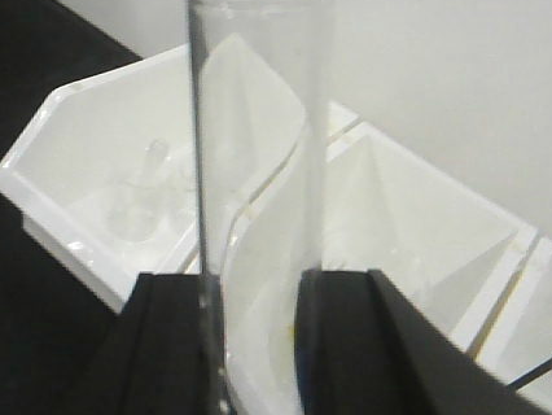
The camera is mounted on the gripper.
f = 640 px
**So how far away from us is the spot at <474, 250> in this picture (meters)? Just the number.**
0.503

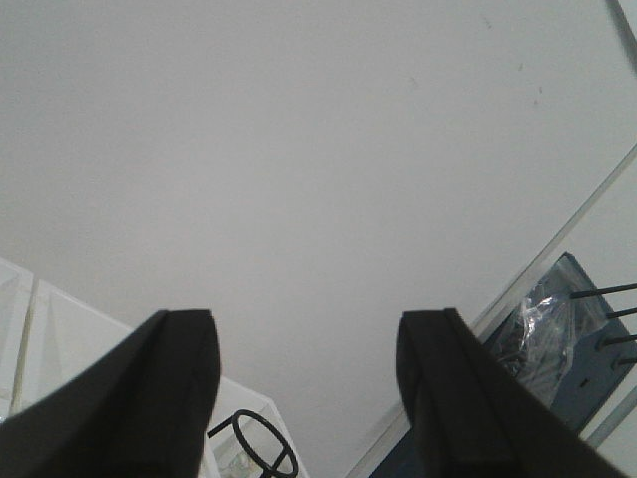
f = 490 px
**So how far away from us is the spot at <31, 331> in this picture (meters)? Just the number.**
0.384

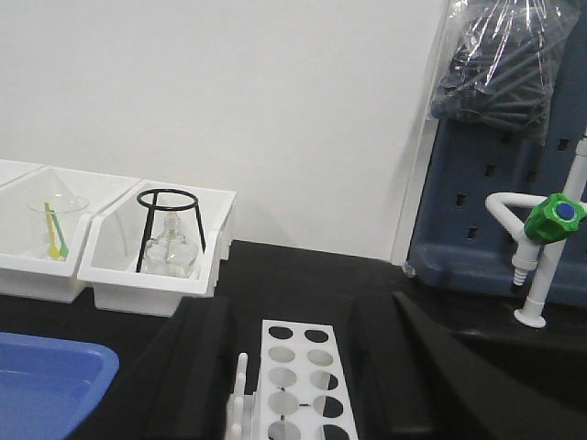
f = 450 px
**So how far away from us is the spot at <466, 252> in this picture (meters)? Just the number.**
0.784

